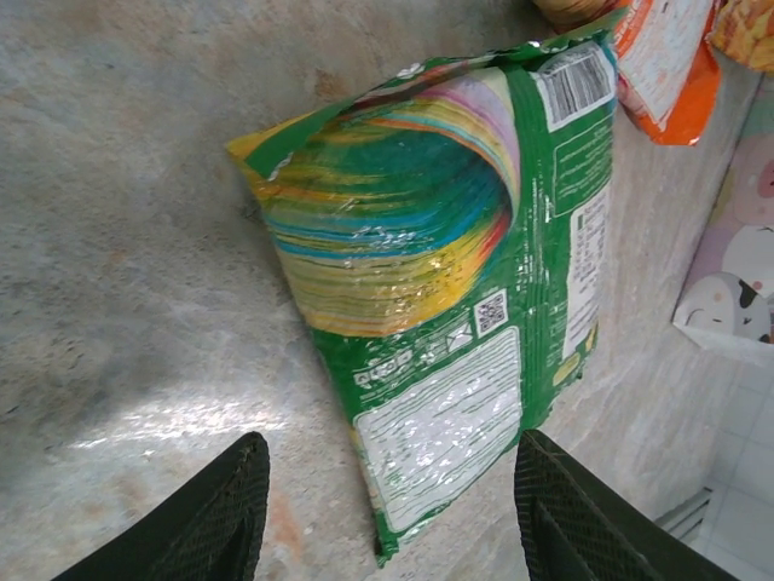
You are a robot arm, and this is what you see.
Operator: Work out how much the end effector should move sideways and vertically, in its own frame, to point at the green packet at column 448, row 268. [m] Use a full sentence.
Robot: To center the green packet at column 448, row 268 on the tool axis, the gripper moves 0.014 metres to the right and 0.024 metres up.
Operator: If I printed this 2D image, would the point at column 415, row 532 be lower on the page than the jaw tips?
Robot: Yes.
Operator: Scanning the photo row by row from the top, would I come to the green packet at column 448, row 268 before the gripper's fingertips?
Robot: Yes.
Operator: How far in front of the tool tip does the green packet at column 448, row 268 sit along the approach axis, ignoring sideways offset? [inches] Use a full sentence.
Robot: Projected onto the approach axis, the distance from the fingertips to the green packet at column 448, row 268 comes to 1.5 inches.
